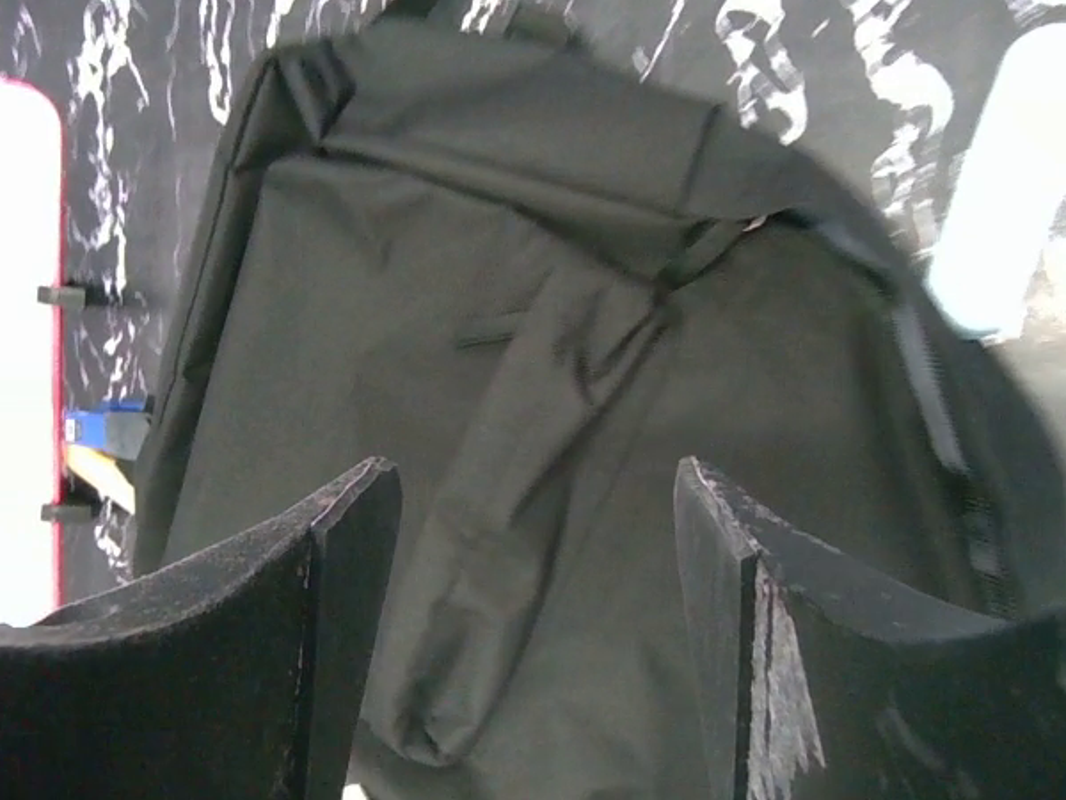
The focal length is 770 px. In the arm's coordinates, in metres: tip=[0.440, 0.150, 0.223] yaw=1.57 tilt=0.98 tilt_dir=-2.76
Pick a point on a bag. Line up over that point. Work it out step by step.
Bag: pixel (537, 288)
Going straight down, the gripper lands at: (743, 434)
Gap right in the picture ≈ -0.082 m
Gap up in the picture ≈ 0.058 m
Picture right, in the arm's axes = (cos(yaw), sin(yaw)) = (cos(1.57), sin(1.57)) = (0.001, 1.000)
Picture up, in the arm's axes = (-sin(yaw), cos(yaw)) = (-1.000, 0.001)
Move = gap right * picture right + gap up * picture up = -0.082 * (0.001, 1.000) + 0.058 * (-1.000, 0.001) = (-0.058, -0.082) m
Goal = tip + move = (0.440, 0.150) + (-0.058, -0.082) = (0.382, 0.068) m
Distance to move = sqrt((-0.058)^2 + (-0.082)^2) = 0.100 m
Lined up to begin with (within 0.02 m)? 0.100 >= 0.02, so no
